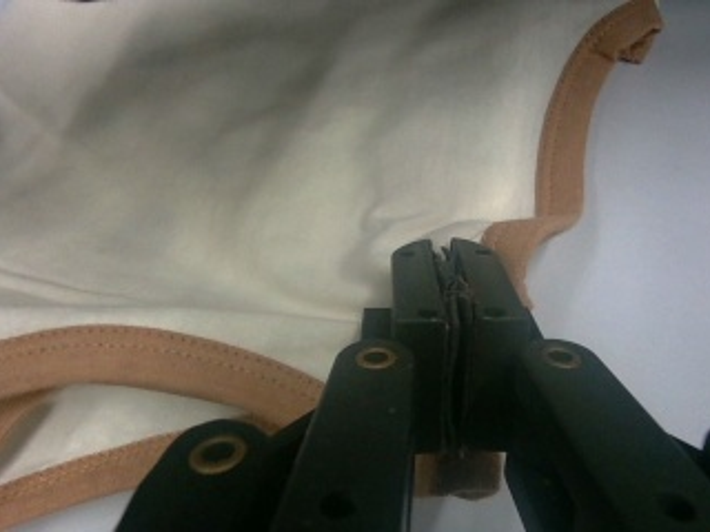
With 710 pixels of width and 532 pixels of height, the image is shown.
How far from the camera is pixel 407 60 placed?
0.504ft

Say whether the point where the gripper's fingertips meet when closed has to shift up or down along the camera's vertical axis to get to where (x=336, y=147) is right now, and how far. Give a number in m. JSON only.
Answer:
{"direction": "up", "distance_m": 0.043}

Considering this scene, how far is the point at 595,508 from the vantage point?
1.91 inches

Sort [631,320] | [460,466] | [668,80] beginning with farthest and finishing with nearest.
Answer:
[668,80], [631,320], [460,466]

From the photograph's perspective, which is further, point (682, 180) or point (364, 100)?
point (364, 100)

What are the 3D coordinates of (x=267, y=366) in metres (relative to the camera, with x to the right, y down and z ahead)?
(-0.019, 0.022, 0.105)

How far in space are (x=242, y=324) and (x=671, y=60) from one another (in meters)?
0.15

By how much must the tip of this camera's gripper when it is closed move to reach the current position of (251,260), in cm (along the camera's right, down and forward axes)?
(-4.6, -0.9, 1.5)

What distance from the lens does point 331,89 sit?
15.4 cm

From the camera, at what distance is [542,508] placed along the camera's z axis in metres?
0.07

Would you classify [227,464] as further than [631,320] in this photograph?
No

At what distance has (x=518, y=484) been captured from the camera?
7.4cm

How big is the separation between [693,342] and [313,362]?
9.1cm

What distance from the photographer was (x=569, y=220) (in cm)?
12.7

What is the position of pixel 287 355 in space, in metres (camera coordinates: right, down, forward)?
(-0.015, 0.020, 0.109)

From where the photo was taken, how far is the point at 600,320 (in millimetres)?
116

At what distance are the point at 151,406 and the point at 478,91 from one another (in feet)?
0.40

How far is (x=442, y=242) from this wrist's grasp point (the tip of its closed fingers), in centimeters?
1.4

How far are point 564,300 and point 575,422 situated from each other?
0.07 metres

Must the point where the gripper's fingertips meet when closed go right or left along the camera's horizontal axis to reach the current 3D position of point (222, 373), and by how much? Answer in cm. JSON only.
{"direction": "left", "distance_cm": 4.7}

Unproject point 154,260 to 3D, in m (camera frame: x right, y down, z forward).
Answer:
(-0.053, -0.001, 0.132)

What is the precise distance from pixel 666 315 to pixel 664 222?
2.6 centimetres

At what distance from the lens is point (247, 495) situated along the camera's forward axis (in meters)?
0.05

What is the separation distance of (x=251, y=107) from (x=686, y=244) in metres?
0.13

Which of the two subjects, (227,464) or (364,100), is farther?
(364,100)

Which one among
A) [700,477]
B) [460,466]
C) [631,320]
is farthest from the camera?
[631,320]

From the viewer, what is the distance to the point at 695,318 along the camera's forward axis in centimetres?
11.1
